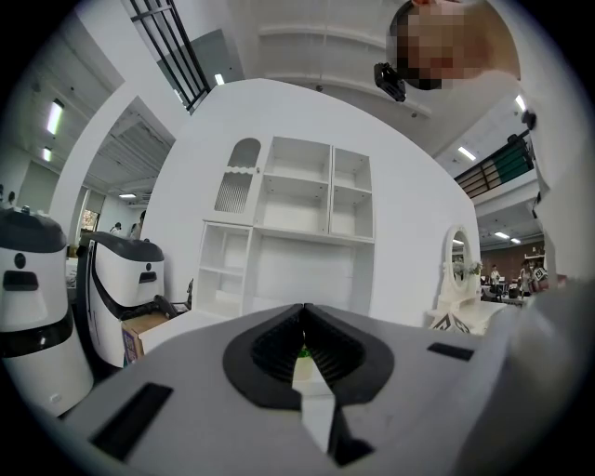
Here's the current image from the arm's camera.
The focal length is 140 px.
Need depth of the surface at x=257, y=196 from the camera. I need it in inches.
Approximately 28.5 in.
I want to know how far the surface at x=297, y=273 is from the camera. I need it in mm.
Approximately 958 mm.
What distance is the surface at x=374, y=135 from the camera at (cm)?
Approximately 121.1 cm.
